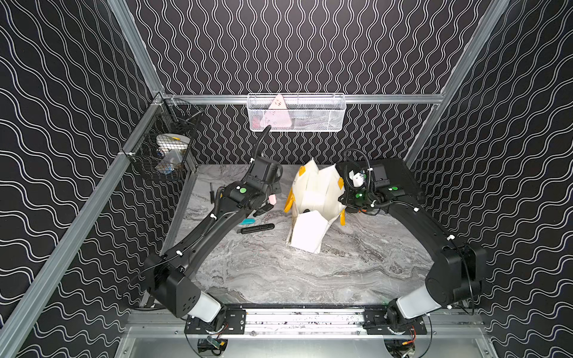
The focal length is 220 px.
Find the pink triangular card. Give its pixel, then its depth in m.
(275, 116), 0.881 m
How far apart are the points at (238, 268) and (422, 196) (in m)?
0.864
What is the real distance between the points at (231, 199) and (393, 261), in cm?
72.8
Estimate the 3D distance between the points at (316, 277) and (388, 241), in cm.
35.6
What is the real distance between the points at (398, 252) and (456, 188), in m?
0.340
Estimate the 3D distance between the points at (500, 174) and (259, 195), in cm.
74.2
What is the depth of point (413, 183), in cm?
106.2
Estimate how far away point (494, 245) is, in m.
0.706
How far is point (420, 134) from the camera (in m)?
1.096
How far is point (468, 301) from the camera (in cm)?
83.3
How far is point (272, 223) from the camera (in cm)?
100.4
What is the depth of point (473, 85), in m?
0.821
